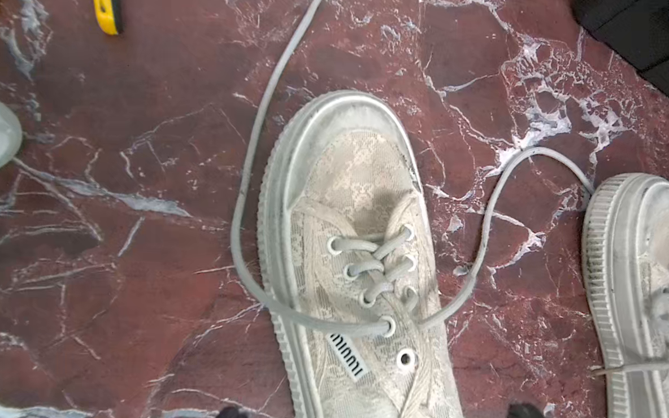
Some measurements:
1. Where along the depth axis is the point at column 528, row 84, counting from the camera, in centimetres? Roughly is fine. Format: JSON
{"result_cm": 32}
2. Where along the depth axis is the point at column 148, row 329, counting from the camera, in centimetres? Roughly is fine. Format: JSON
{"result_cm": 21}
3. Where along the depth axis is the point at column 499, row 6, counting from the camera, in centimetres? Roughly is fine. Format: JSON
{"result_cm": 33}
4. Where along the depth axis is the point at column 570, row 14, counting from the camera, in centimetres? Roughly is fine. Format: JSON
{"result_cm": 35}
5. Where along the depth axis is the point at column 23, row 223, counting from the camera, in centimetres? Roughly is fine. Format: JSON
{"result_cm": 21}
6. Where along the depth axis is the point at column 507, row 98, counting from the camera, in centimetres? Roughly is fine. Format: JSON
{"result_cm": 31}
